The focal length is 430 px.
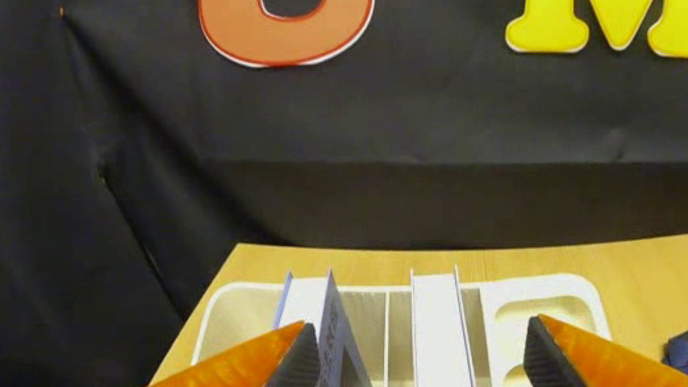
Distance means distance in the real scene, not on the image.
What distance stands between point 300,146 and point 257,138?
69 millimetres

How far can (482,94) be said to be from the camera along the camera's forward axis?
49.3cm

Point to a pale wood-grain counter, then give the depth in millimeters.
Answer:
(642,283), 484 millimeters

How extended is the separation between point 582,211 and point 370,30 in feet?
1.417

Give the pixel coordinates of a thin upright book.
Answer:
(446, 383)

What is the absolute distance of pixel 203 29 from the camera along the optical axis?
530mm

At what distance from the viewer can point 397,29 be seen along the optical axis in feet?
1.545

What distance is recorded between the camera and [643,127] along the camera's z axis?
0.464 metres

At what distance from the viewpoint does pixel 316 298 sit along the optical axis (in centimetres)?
27.9

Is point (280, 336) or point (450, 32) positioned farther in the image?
point (450, 32)

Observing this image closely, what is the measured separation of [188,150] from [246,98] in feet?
0.529

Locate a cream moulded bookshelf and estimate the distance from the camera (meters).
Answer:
(558, 302), 0.305 meters

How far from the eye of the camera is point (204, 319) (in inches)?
13.87

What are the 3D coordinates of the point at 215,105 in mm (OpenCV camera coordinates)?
(-197, -141, 598)

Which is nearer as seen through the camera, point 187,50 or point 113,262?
point 187,50

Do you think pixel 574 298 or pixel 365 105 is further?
pixel 365 105

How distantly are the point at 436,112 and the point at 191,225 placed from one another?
0.522 metres

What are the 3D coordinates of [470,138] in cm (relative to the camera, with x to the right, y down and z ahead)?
(16.6, -8.1, 53.2)

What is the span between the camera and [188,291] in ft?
2.956

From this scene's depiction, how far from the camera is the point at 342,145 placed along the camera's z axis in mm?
582
